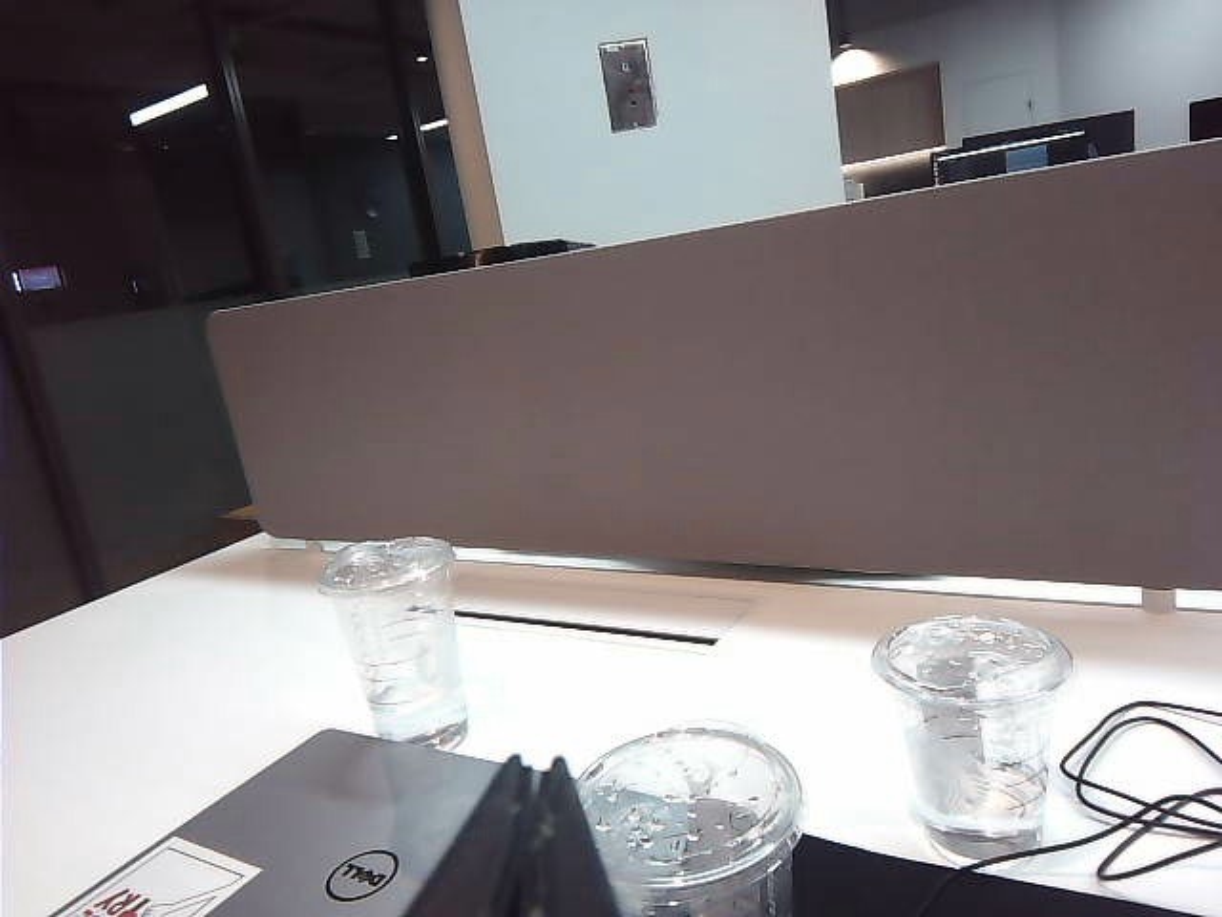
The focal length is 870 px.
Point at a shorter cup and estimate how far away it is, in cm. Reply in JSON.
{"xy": [972, 726], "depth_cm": 41.4}
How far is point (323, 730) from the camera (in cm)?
66.2
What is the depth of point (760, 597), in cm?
81.9
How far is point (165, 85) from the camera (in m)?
3.510
